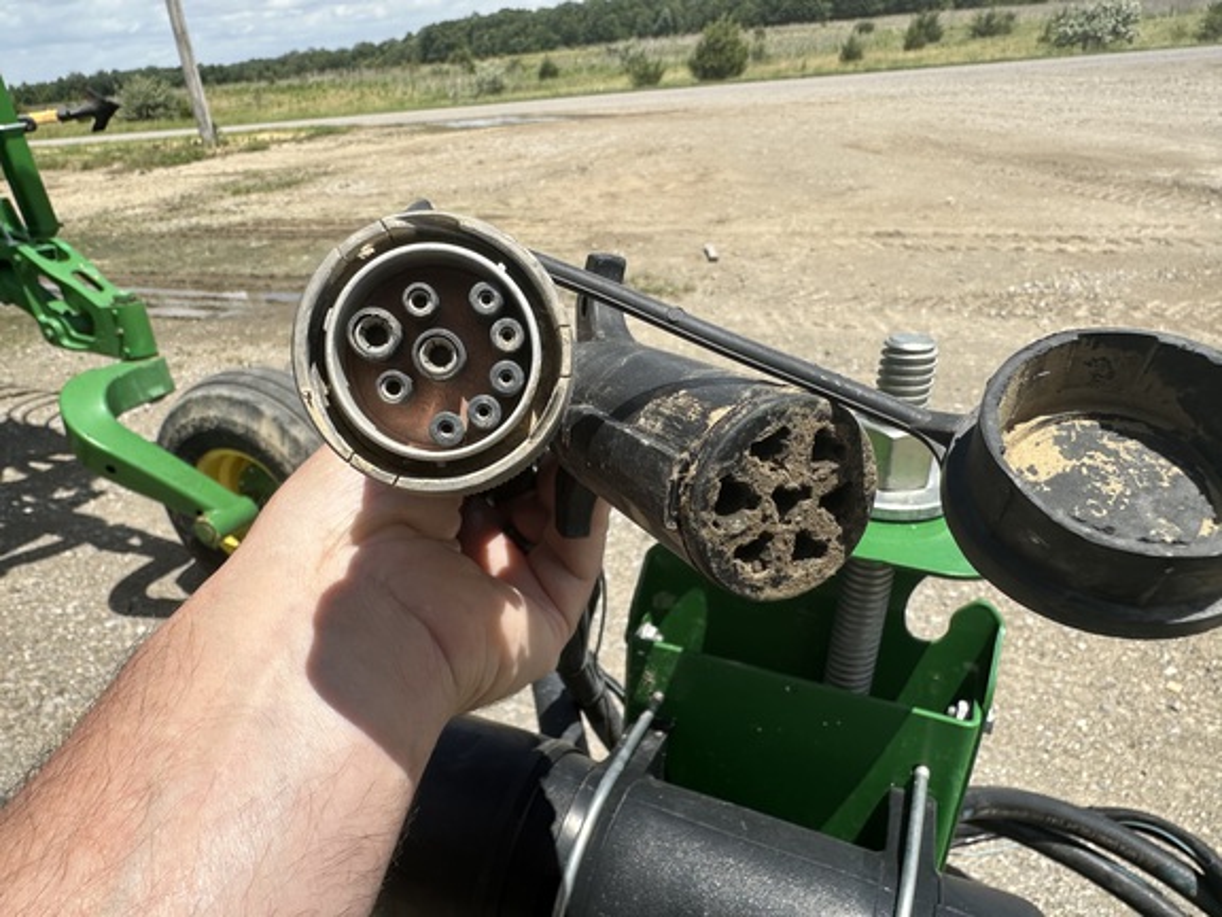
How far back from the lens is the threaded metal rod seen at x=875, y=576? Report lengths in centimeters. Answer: 43.8 centimeters
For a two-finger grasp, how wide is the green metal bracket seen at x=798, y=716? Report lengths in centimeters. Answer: 13.7 centimeters
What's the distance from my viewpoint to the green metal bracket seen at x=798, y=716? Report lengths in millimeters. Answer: 466 millimeters
